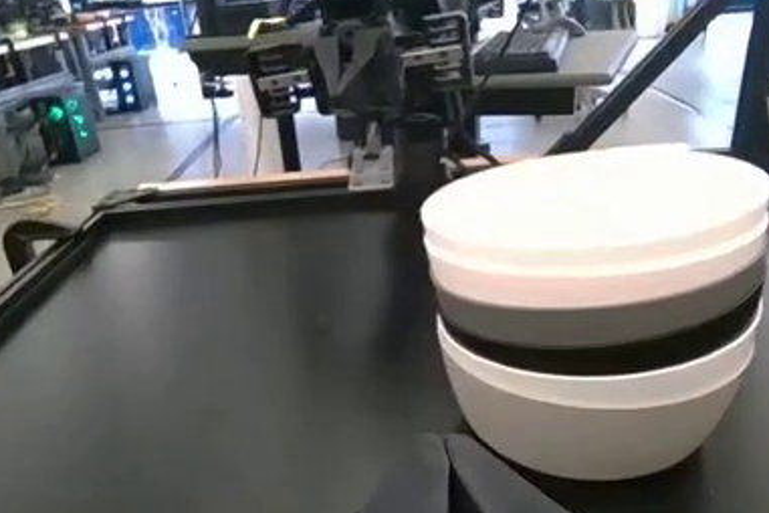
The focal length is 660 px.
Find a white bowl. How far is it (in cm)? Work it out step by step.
Position in the image: (588, 429)
Endpoints: (460, 404), (736, 391)
Apparent span = sqrt((736 - 460)^2 + (404 - 391)^2) = 276 px
Actual span: about 13.2 cm
Distance from the camera = focal length * actual span / apparent span = 660 * 13.2 / 276 = 31.6 cm
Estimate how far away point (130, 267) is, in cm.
65.0
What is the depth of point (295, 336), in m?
0.50
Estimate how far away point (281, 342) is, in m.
0.49
